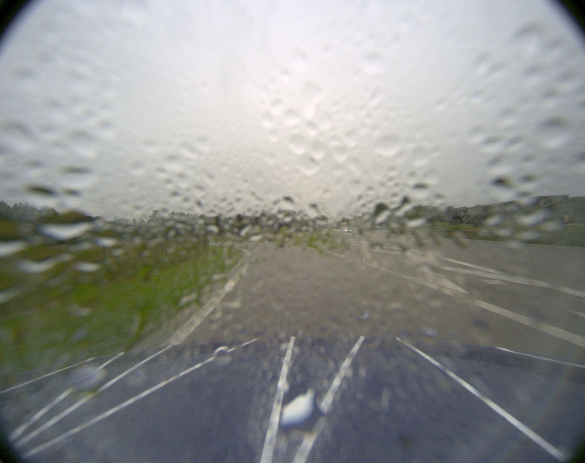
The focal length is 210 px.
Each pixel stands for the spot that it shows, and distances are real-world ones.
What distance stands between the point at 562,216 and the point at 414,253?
20.1 metres

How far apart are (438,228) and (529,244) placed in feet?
45.4

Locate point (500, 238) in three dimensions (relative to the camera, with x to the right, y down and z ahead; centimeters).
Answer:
(1596, 33, 1584)

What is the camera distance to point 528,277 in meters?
5.86

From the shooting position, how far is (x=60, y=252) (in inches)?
1602

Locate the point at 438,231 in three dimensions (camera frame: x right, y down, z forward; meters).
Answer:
(17.95, -0.24, 25.43)

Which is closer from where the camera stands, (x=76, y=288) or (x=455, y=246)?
(x=76, y=288)

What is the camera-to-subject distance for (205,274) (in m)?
8.69

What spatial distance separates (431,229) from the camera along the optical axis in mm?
28525

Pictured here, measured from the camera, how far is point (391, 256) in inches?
432

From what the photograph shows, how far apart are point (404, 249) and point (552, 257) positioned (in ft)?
20.8

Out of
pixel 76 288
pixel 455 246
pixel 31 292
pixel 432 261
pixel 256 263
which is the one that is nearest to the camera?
pixel 31 292

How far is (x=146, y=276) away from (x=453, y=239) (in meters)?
25.9

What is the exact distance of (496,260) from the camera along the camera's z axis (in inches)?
332

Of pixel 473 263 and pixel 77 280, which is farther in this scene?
pixel 473 263

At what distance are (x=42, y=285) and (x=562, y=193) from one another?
34.7 meters

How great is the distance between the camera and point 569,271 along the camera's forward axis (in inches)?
245

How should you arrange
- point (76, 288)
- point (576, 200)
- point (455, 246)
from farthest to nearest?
point (576, 200), point (455, 246), point (76, 288)

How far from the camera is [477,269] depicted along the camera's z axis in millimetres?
7073

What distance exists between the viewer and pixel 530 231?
46.8ft

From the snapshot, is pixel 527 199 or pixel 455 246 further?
pixel 527 199

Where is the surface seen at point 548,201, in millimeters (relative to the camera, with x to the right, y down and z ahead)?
(24795, -3146, 19958)

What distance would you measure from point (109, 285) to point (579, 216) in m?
34.4
